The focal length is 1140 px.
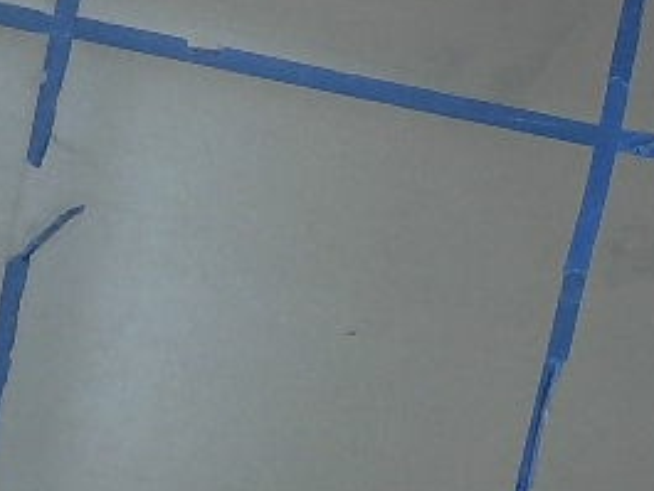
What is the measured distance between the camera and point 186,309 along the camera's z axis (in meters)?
0.534

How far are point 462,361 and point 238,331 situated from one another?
10.3cm

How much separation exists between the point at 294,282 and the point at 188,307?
4.9 centimetres

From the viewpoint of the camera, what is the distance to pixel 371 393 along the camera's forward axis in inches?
20.89

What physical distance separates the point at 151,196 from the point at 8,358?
0.100 m

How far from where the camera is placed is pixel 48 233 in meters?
0.535

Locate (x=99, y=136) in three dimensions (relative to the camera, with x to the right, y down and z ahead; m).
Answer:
(-0.101, -0.049, 0.525)

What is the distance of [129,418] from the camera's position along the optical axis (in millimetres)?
545

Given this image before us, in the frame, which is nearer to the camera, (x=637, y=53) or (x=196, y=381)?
(x=637, y=53)

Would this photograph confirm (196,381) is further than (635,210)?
Yes

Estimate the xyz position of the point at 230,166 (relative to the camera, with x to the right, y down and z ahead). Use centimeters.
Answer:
(-4.3, -3.6, 52.0)

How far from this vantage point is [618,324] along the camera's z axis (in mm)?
512

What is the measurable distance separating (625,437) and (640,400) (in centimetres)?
1.9

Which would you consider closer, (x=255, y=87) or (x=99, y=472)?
(x=255, y=87)

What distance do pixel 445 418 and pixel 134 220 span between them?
0.548 ft

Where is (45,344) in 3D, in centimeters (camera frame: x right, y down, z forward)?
(-12.6, 4.4, 54.4)

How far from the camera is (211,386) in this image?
0.538 meters

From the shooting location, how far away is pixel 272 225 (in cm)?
52.3

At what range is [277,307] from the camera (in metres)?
0.529

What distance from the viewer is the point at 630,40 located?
0.490 metres

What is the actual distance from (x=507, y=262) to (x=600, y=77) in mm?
94
